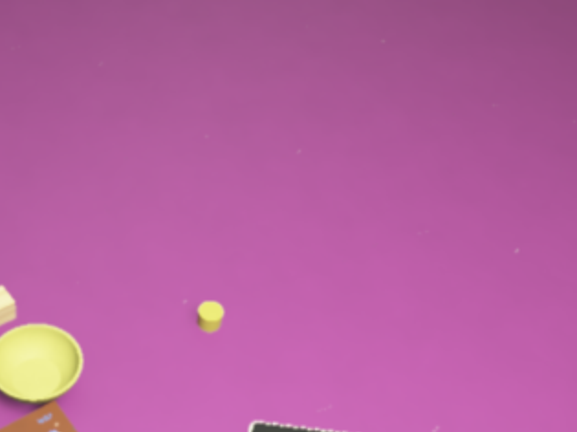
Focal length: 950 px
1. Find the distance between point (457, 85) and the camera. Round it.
5 ft
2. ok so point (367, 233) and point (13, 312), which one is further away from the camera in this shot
point (367, 233)
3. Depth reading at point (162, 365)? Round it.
4 ft
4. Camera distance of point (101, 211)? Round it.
4 ft
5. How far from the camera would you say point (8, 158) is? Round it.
4 ft
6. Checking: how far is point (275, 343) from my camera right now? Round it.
4 ft
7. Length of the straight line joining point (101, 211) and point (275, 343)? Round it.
1 ft
